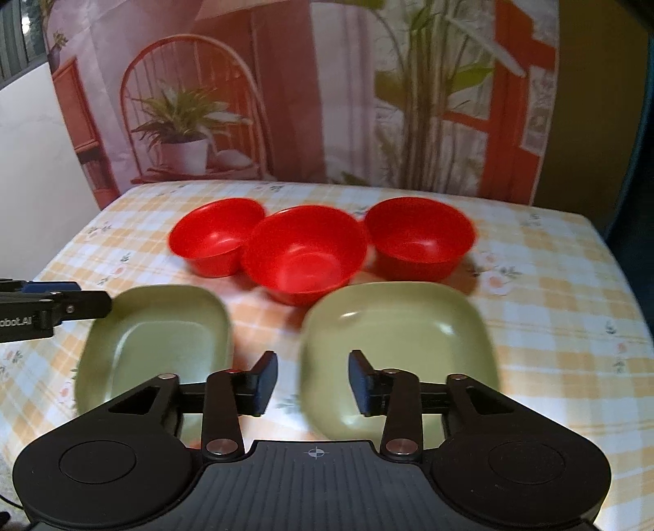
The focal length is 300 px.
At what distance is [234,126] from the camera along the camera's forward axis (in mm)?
542

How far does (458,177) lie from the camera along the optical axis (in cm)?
46.3

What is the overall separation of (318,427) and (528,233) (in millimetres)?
374

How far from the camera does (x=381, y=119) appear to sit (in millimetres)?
450

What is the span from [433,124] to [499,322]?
1.126ft

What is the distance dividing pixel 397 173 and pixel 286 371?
1.379ft

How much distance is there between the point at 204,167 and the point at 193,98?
169mm

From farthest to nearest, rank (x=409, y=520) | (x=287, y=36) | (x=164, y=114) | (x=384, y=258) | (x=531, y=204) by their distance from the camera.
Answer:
1. (x=164, y=114)
2. (x=531, y=204)
3. (x=287, y=36)
4. (x=384, y=258)
5. (x=409, y=520)

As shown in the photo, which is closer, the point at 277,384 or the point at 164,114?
the point at 277,384

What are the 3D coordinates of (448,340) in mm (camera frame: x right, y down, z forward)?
(117, 48, 243)

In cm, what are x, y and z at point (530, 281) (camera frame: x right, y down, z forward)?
(24.8, -0.5, 28.4)

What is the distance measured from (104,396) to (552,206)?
0.713 m

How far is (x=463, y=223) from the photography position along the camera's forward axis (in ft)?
0.952

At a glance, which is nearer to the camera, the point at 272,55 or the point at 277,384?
the point at 277,384

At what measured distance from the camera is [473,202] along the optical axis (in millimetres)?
415

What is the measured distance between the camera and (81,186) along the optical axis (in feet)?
2.690

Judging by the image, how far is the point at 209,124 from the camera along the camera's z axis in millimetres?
551

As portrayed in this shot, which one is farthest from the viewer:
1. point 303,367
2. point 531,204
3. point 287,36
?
point 531,204

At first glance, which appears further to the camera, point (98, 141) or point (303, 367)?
point (98, 141)

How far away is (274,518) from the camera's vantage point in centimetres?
3.8

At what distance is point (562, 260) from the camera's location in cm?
30.0

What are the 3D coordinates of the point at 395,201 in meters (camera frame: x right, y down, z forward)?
(0.094, -0.095, 0.331)

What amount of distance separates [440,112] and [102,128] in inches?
33.17
